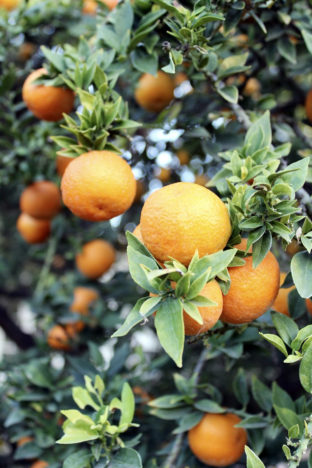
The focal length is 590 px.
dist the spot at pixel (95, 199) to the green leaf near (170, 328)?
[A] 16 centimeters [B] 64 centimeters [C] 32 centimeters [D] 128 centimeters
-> A
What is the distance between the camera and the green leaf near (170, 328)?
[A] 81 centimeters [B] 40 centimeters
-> B
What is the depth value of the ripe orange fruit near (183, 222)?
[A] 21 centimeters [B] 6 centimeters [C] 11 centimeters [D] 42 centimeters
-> D
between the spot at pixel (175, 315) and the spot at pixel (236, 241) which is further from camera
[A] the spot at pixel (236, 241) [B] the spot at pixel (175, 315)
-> A
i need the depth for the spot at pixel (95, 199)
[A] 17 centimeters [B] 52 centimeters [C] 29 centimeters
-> B
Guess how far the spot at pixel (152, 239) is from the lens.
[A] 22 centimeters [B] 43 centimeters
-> B
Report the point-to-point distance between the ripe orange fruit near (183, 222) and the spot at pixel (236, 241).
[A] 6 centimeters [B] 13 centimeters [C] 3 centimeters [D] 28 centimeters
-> A
